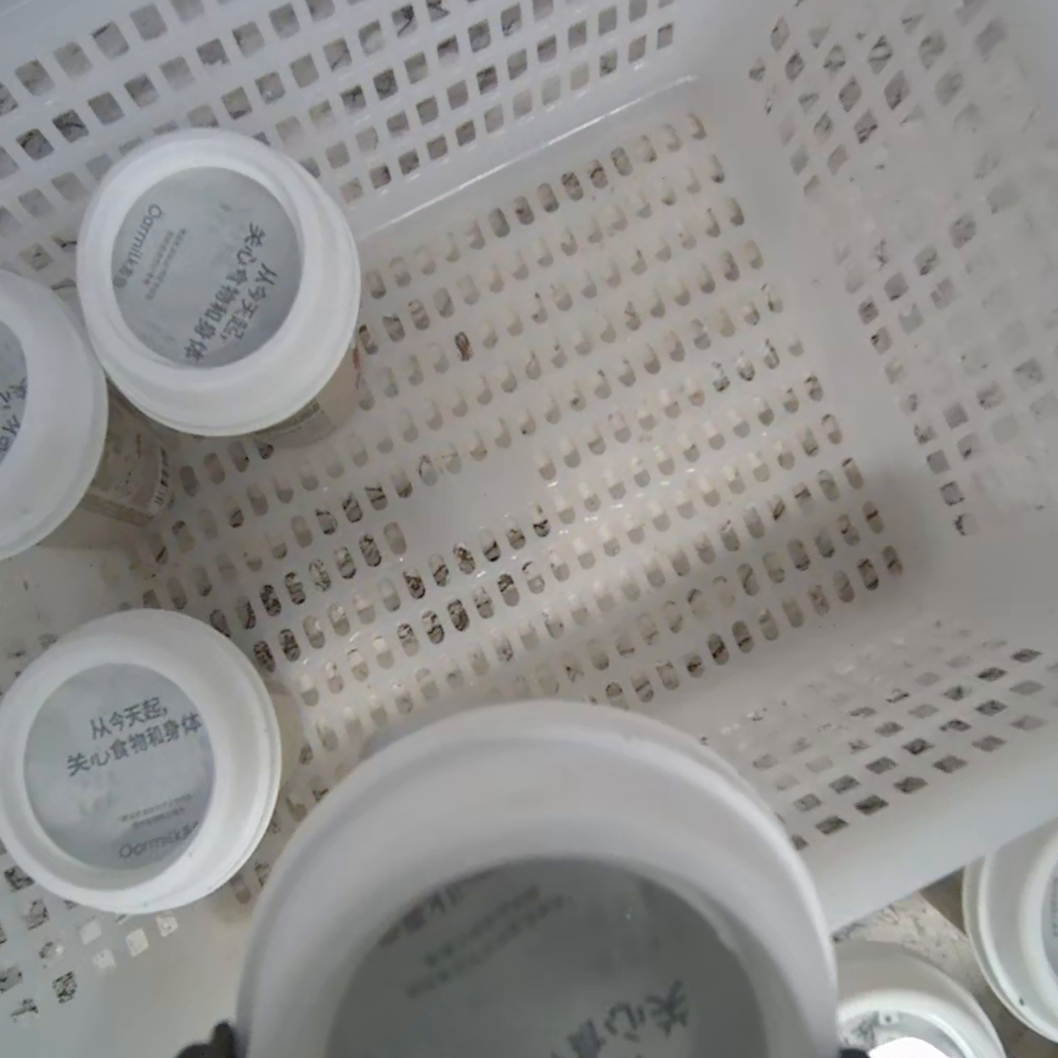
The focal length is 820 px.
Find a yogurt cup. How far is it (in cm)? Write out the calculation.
Position in the image: (217, 252)
Edges: (78, 284), (359, 287)
Size in the image = sqrt((359 - 78)^2 + (287 - 284)^2) = 281 px
Physical size: about 7.0 cm
Distance = focal length * physical size / size in the image = 820 * 7.0 / 281 = 20.4 cm
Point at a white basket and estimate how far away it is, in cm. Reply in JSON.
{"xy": [825, 449], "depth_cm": 28.2}
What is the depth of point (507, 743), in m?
0.083
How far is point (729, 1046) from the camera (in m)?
0.082
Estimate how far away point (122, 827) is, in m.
0.199
